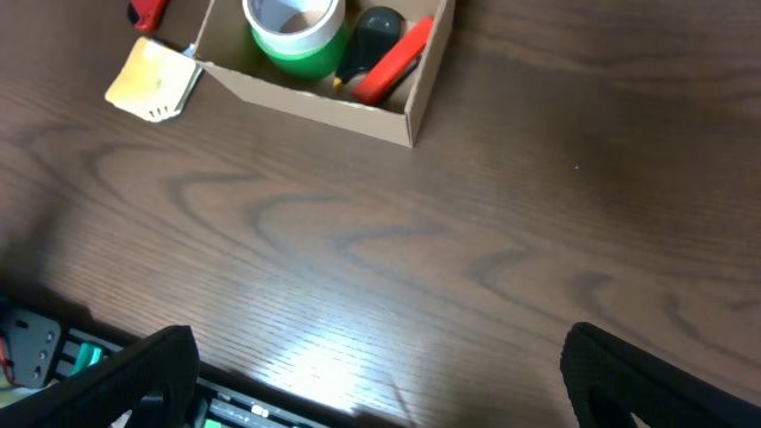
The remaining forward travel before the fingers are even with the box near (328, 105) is 0.253 m.
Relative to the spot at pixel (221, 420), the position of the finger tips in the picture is higher.
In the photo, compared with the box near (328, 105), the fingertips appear lower.
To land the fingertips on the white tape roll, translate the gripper 0.070 m left, 0.066 m up and 0.274 m forward.
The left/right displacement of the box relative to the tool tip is 0.041 m left.
